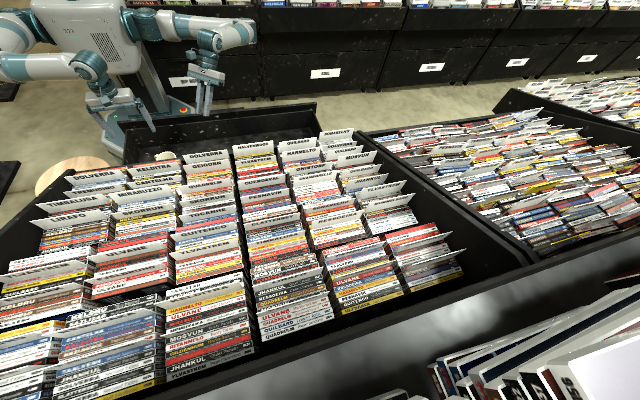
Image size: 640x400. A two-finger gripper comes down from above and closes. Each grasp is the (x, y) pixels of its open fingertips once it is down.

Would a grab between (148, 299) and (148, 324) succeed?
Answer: No

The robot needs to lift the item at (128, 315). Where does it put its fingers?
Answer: [[94, 337], [96, 316]]

